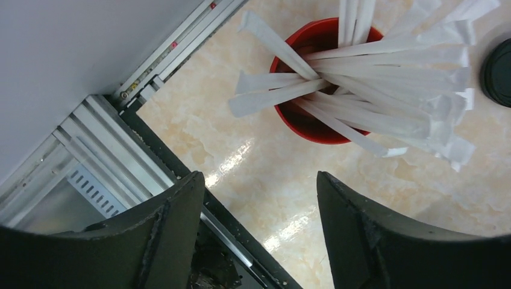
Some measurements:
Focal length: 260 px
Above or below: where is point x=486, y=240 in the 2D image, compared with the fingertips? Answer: Point x=486, y=240 appears below the fingertips in the 2D image.
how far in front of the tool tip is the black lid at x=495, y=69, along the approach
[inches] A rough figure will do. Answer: 8 in in the pointing direction.
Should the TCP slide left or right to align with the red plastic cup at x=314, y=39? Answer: It's right for the red plastic cup at x=314, y=39.
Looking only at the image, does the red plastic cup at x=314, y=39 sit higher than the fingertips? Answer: Yes.
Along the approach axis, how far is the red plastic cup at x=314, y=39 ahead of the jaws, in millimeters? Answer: 157 mm along the approach axis.
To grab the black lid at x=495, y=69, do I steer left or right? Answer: For the black lid at x=495, y=69, it's right.
